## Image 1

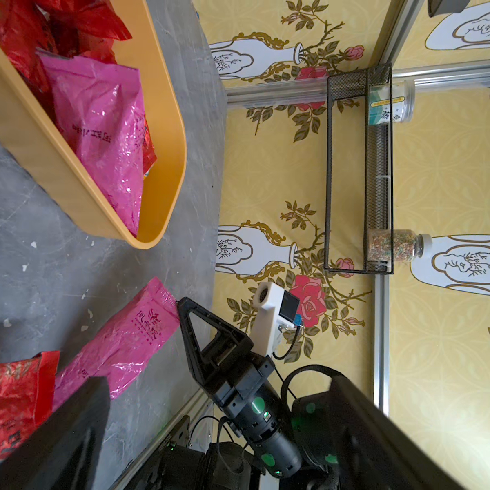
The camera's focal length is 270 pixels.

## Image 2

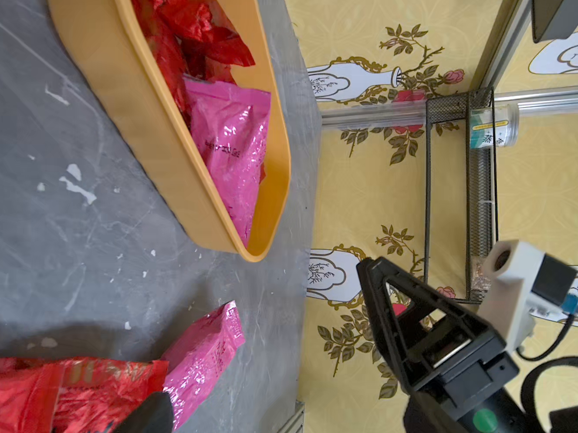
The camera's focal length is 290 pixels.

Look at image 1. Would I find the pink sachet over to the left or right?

left

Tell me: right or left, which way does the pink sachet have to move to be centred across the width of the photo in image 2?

right

